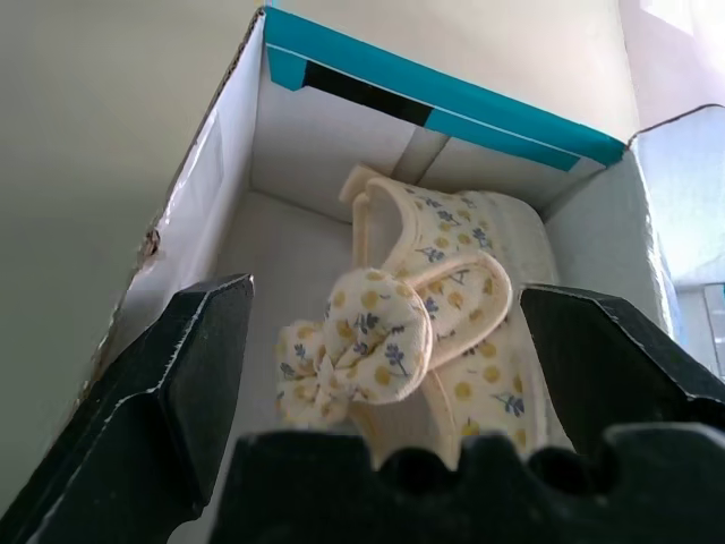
Operator: How far away does pixel column 636, row 358 sit from the point where this was shot, in centimetres? Return JSON.
Robot: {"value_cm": 6.4}
Operator: Estimate the distance that separates pixel column 633, row 60 and pixel column 368, row 51. [centimetres] Return JSON.
Robot: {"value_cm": 36.0}
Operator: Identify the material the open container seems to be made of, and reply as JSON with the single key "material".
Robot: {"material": "cardboard"}
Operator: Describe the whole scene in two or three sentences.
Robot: A dark gripper reaches over an open white cardboard box with teal and black trim along its far edge. Inside lies a cream fabric item printed with yellow dots and small blue flowers, with pale trim and a puffy bow-like piece. The box sits against a plain, pale background.
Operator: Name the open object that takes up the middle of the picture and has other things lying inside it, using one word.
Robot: box
